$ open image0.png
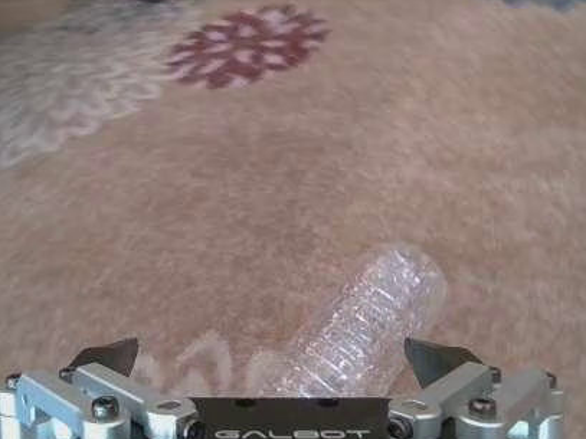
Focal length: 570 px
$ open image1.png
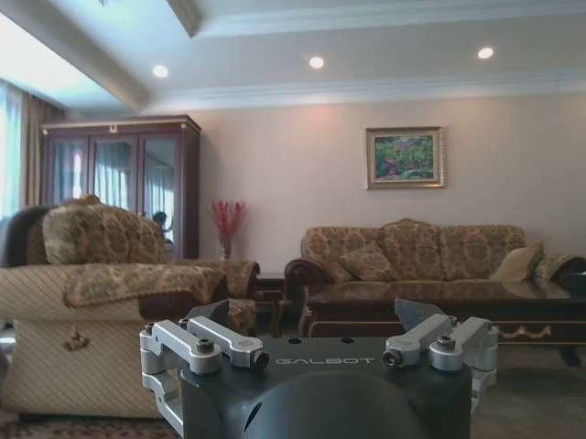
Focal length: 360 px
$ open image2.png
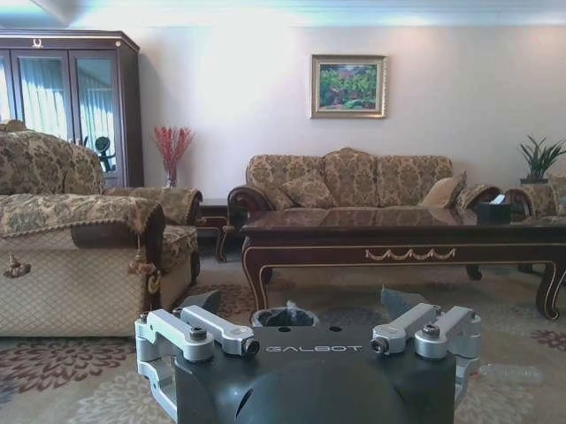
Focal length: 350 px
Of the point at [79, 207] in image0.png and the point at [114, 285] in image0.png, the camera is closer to the point at [114, 285] in image0.png.
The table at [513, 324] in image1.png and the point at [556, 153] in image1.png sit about 286.8 centimeters from each other.
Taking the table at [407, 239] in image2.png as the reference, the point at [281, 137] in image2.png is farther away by 196.3 centimeters.
